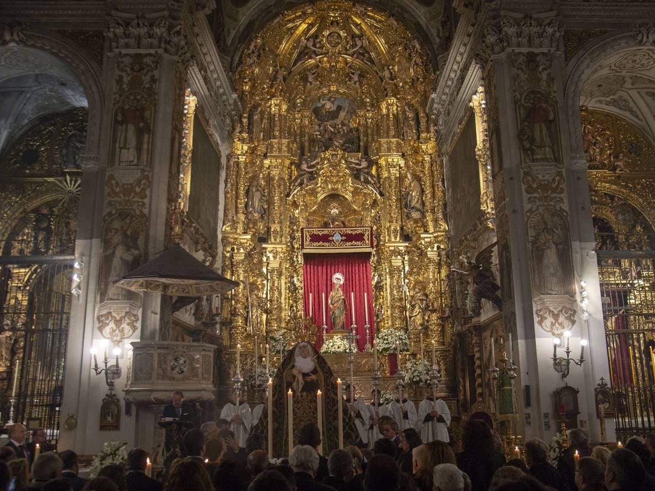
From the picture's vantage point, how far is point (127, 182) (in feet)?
44.5

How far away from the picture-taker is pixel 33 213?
19577 mm

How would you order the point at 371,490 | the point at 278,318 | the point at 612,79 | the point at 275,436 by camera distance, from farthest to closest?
the point at 278,318 → the point at 612,79 → the point at 275,436 → the point at 371,490

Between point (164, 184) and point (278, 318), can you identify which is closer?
point (164, 184)

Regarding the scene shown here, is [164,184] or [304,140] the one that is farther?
[304,140]

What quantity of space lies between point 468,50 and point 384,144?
5.48m

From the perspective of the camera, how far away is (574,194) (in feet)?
44.4

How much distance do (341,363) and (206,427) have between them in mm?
11337

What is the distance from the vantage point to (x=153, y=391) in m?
11.3

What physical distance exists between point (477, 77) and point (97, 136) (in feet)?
31.9

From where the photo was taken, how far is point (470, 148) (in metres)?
17.8

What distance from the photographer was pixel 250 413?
37.9ft

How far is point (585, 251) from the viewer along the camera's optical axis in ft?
43.2

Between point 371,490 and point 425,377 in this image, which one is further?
point 425,377

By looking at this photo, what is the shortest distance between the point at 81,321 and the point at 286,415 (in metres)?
6.37

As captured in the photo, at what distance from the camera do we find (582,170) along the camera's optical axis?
13.7 m

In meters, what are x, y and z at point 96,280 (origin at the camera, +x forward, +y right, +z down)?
(13.07, -4.77, 0.72)

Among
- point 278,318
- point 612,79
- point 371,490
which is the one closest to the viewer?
point 371,490

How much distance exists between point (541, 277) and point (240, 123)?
13.0 m

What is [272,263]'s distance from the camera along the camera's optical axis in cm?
2094

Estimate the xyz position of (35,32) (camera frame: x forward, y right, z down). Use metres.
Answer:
(14.82, -6.82, -4.98)

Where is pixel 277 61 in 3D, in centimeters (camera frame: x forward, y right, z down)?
(2293, -181, -670)

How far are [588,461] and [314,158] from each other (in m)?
18.4
